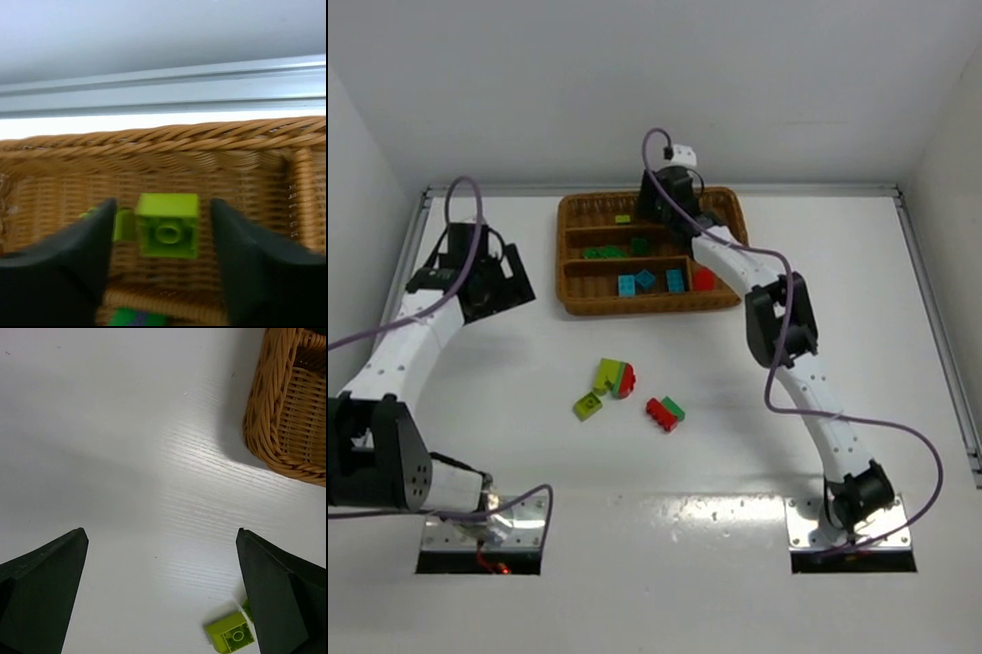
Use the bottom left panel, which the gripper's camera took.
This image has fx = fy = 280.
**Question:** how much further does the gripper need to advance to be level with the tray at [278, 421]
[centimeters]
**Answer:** 10.8 cm

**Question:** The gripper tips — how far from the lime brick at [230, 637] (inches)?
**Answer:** 9.2 in

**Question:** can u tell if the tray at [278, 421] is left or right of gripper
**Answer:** Right

